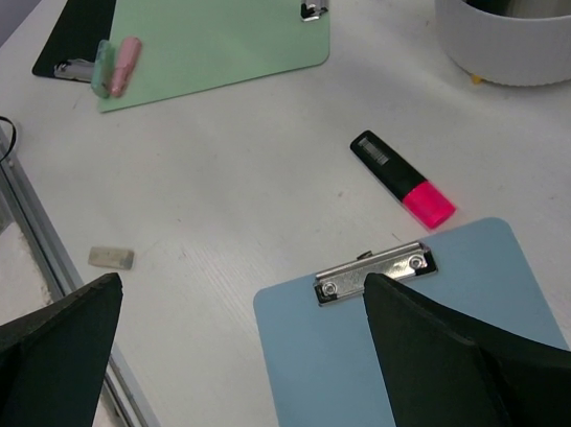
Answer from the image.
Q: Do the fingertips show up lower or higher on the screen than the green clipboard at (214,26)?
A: In the image, the fingertips appear lower than the green clipboard at (214,26).
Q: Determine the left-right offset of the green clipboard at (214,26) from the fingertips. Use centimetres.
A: Looks like 3.3 centimetres left.
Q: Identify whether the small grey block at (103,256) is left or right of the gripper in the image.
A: I'm going with left.
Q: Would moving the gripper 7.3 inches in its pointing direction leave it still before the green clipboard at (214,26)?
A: Yes.
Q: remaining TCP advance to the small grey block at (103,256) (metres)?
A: 0.191 metres forward.
